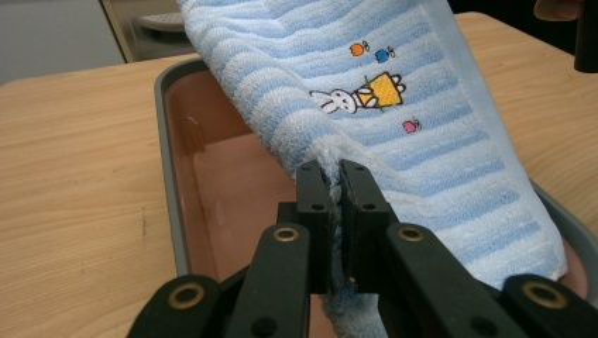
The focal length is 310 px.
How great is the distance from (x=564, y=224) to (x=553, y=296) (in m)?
0.143

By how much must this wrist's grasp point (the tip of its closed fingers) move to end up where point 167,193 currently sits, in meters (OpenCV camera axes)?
(-0.080, 0.007, 0.049)

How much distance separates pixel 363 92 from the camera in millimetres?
185

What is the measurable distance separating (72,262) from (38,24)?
1239mm

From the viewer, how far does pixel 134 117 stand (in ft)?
1.115

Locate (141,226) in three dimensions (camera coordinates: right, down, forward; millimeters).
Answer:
(-126, 47, 246)

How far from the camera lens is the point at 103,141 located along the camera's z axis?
0.312m

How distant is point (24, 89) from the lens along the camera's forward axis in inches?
14.52

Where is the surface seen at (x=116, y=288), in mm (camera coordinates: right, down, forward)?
(-127, 84, 212)

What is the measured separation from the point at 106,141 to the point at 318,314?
10.55 inches

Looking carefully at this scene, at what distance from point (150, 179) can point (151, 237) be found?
0.206 feet

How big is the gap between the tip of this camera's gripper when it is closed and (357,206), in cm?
3.5

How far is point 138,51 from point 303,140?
1.814m

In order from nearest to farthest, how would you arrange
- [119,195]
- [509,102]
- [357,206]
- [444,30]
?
[357,206], [444,30], [119,195], [509,102]

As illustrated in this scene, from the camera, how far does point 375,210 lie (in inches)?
3.01

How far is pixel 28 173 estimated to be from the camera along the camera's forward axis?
27.9 centimetres

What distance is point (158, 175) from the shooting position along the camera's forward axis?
0.283 meters

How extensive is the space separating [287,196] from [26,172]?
243mm

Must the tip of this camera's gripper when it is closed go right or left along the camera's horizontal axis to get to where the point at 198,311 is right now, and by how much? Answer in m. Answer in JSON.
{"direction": "left", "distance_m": 0.028}

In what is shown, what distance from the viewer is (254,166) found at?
0.291m

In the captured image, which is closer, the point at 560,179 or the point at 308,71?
the point at 308,71

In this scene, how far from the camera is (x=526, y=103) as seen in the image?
0.386 meters

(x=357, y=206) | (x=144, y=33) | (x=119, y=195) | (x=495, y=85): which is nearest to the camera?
(x=357, y=206)

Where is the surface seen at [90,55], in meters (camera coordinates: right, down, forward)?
(-0.807, -0.440, 1.180)

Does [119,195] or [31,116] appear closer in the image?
[119,195]

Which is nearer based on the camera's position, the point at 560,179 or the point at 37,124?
the point at 560,179

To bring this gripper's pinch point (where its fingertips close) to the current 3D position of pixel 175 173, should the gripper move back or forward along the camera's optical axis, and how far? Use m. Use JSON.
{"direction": "forward", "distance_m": 0.064}
